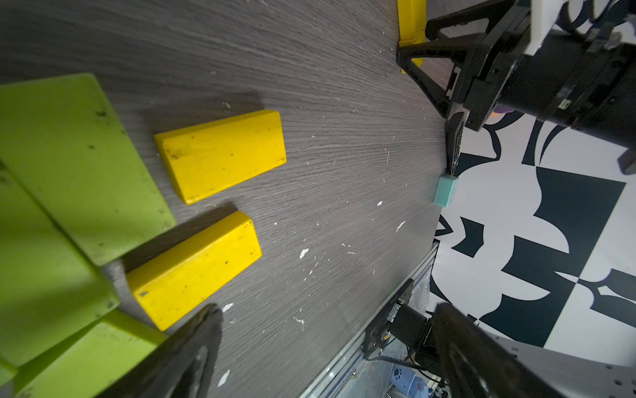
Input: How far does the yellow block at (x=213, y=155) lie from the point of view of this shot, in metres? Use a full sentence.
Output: From where the picture was taken, the yellow block at (x=213, y=155) is about 0.106 metres away.
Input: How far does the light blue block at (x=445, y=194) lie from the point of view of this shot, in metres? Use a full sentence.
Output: From where the picture was taken, the light blue block at (x=445, y=194) is about 0.493 metres away.
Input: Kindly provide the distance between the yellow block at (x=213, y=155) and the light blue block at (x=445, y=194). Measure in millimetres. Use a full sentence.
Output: The distance of the yellow block at (x=213, y=155) from the light blue block at (x=445, y=194) is about 503 millimetres.
